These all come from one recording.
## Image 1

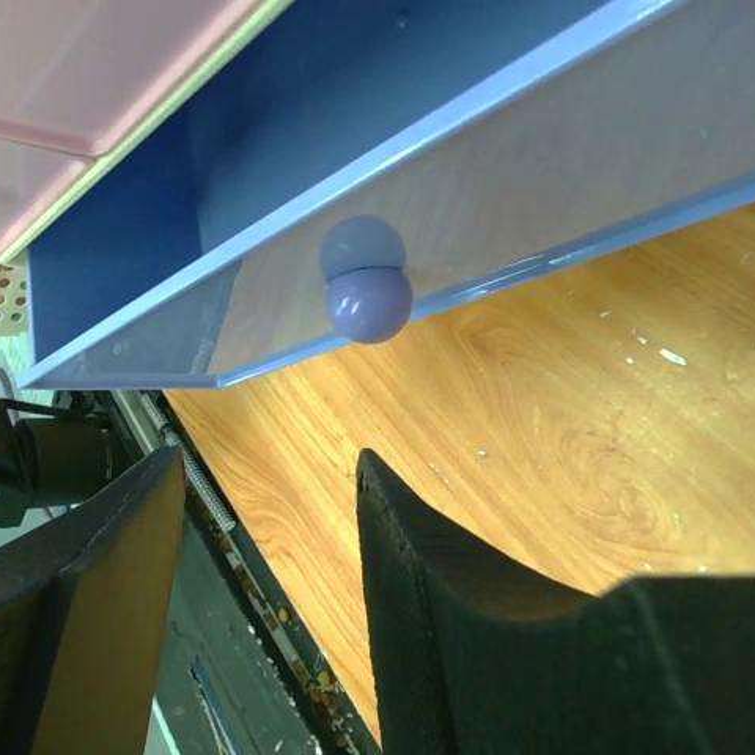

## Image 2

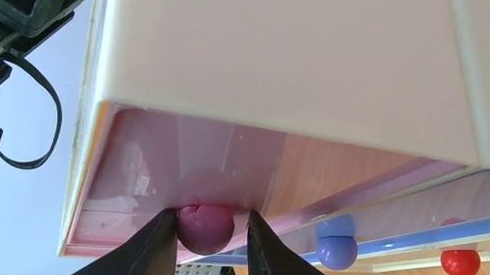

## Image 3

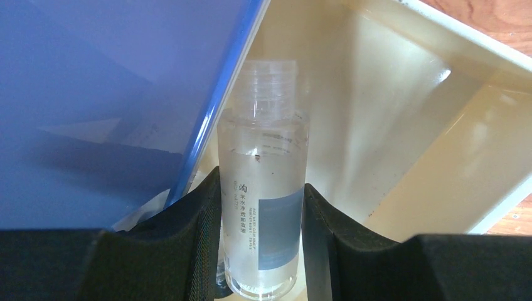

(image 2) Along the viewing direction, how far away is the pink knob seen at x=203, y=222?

Roughly 13.2 cm from the viewpoint.

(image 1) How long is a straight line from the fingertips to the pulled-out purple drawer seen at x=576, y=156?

8.6 cm from the fingertips.

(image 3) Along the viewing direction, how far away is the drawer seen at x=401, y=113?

Around 15.0 cm.

